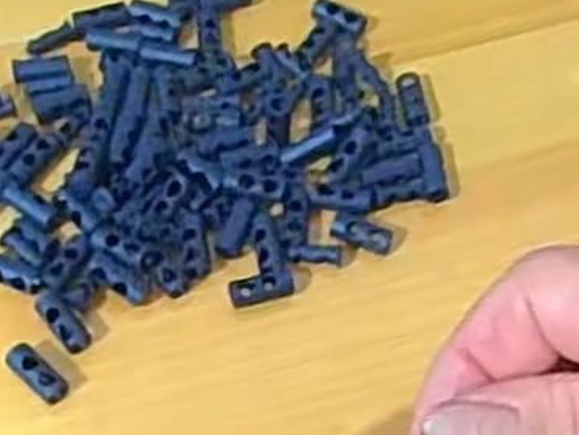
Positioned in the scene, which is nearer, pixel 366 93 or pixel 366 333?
pixel 366 333

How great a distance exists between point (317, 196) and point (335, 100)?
38 mm

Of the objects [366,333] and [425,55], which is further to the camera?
[425,55]

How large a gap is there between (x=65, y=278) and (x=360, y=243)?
0.085 meters

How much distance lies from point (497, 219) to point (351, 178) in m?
0.047

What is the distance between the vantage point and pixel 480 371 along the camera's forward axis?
0.221 metres

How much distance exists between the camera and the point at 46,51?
0.358 m

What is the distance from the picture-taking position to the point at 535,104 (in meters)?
0.367

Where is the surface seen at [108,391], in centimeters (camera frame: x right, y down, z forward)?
(-4.9, 4.7, 29.7)

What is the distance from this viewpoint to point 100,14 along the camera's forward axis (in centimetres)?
36.6

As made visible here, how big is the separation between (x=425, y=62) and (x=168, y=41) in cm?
8.3

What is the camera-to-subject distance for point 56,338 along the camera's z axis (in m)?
0.303

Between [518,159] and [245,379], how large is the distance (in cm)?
11.6

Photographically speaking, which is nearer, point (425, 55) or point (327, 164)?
point (327, 164)

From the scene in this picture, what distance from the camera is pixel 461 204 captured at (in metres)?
0.341

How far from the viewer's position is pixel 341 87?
1.168ft

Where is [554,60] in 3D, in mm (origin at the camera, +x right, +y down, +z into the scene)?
(87, -52, 377)

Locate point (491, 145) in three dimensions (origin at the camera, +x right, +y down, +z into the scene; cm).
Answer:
(6.3, -2.2, 35.5)

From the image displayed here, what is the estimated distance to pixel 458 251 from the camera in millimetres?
333

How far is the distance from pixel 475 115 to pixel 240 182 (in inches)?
3.26

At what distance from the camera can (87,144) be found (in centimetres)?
33.5
